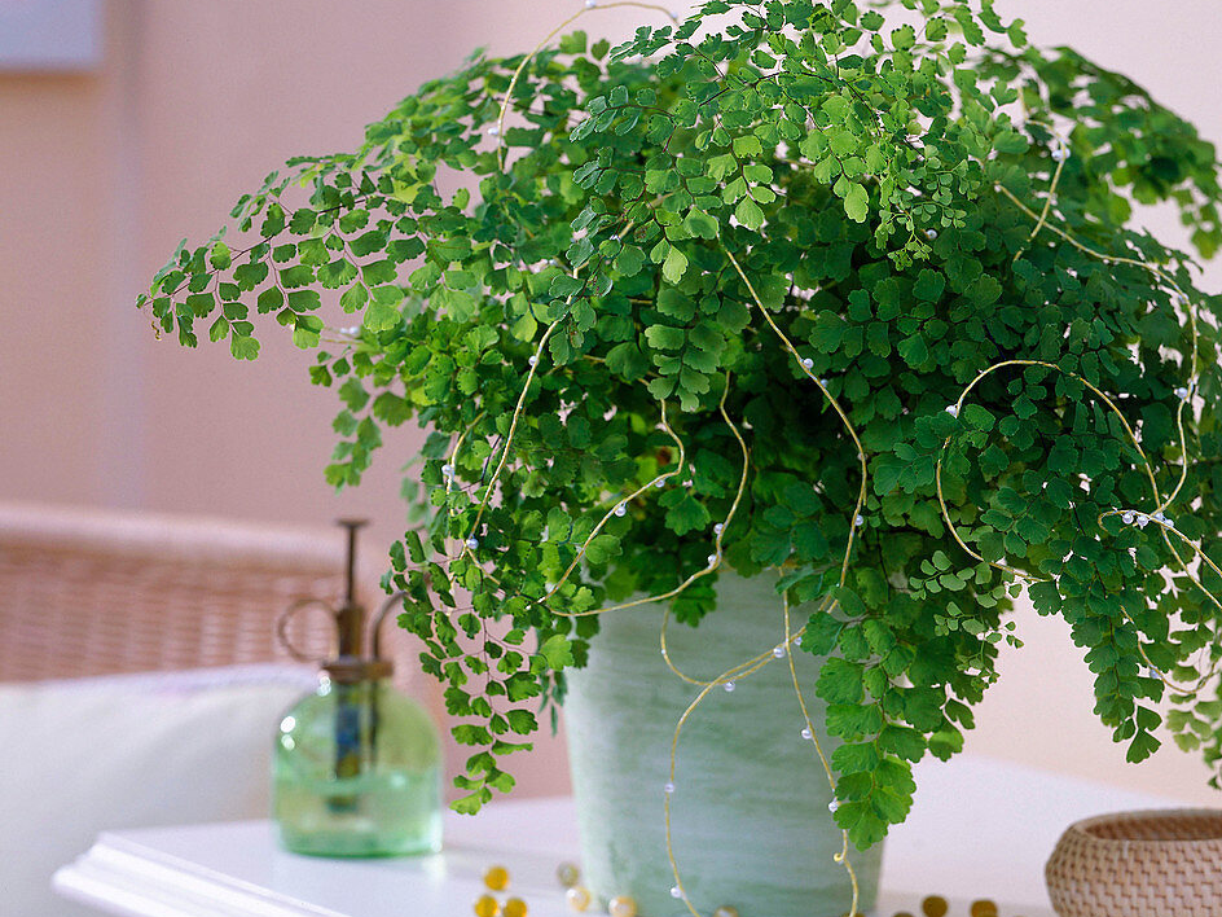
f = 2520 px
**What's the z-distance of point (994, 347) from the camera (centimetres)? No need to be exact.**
106

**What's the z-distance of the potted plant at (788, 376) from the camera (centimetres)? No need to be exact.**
112

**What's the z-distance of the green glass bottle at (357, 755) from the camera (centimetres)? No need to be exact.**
134

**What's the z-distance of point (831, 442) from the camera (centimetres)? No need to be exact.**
111

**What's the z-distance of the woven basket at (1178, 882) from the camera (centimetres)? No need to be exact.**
110

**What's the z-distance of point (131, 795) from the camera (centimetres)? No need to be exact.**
172

